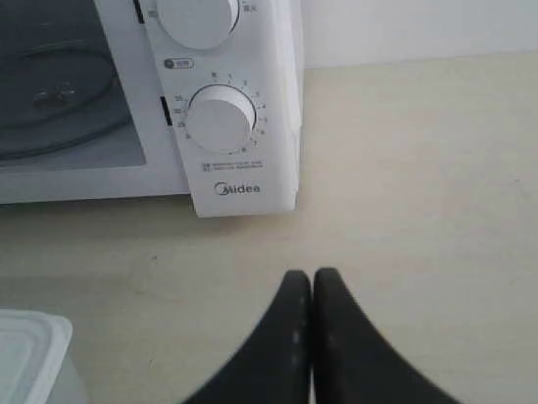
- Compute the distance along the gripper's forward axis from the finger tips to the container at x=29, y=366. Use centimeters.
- ~9.6 cm.
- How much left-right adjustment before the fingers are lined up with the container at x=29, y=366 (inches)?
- Left by 5.5 in.
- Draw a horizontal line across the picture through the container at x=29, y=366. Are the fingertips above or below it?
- Above.
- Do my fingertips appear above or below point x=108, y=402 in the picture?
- Above.
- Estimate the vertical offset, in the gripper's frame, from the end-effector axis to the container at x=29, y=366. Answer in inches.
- Down by 4.1 in.
